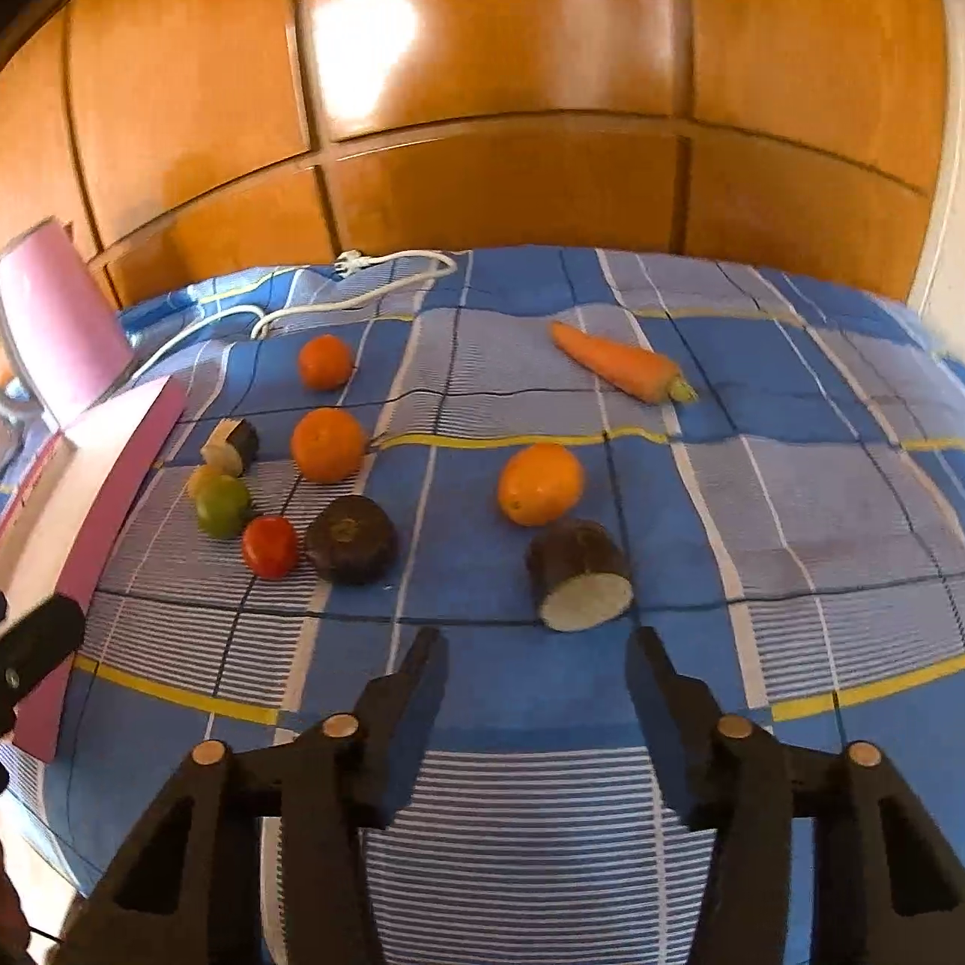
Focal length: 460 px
To get to the red tomato at pixel (268, 540), what vertical direction in the photo does the carrot need to move in?
down
In terms of width, is the dark brown cylindrical chunk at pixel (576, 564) smaller than 0.06 m? Write 1 for yes and 0 for no.
1
What horizontal direction, left or right, takes the green tomato at pixel (222, 500) to the carrot in this picture?
right
Seen in the photo, is the dark brown cylindrical chunk positioned left or right of the green tomato at pixel (222, 500)?
right
To reach the carrot, which is stationary, would the dark brown cylindrical chunk move closer to the camera or farther from the camera?
farther
